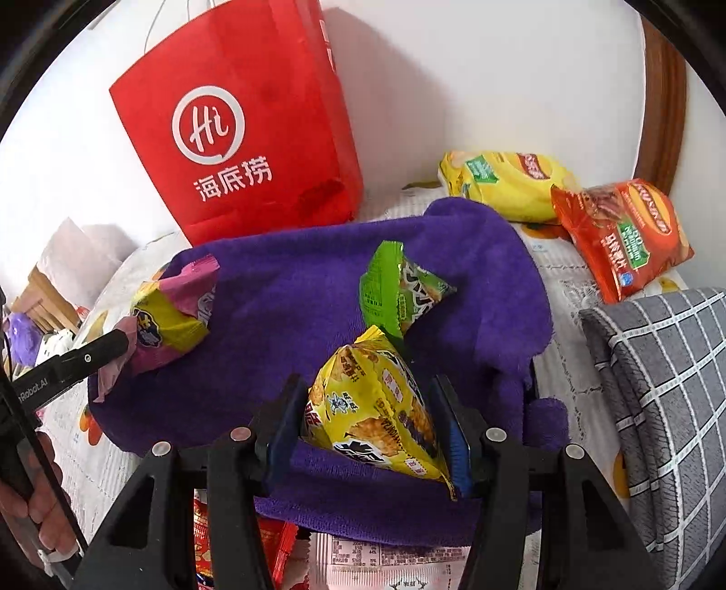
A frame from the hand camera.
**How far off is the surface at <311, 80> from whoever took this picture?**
I'd estimate 16.6 centimetres.

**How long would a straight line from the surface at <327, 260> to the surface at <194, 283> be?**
It's about 11.5 centimetres.

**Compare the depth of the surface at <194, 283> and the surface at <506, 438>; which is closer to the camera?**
The surface at <506, 438> is closest.

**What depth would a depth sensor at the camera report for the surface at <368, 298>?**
Looks like 15.8 centimetres.

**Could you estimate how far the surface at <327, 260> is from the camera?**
The camera is 23.7 centimetres from the surface at <327, 260>.

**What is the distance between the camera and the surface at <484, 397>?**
Approximately 14.2 centimetres.

